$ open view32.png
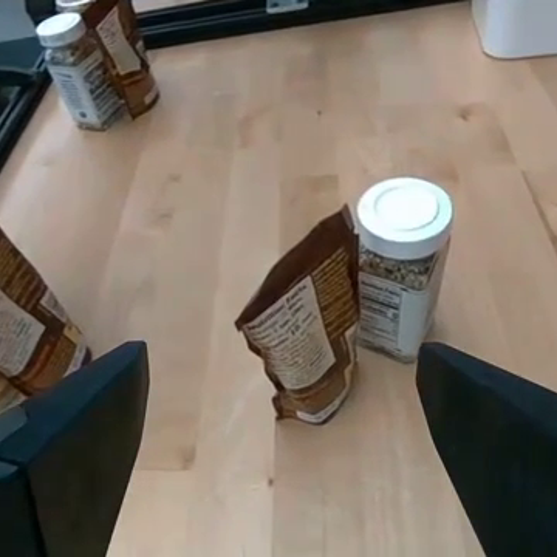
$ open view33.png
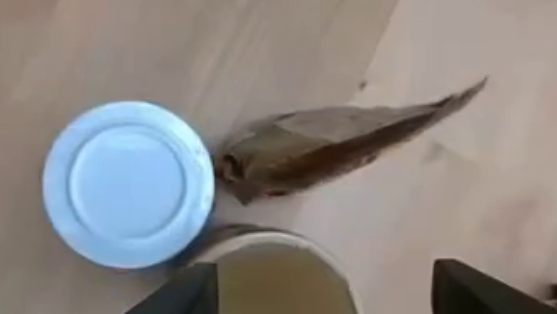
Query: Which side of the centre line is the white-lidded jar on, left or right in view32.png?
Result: right
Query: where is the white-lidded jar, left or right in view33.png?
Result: left
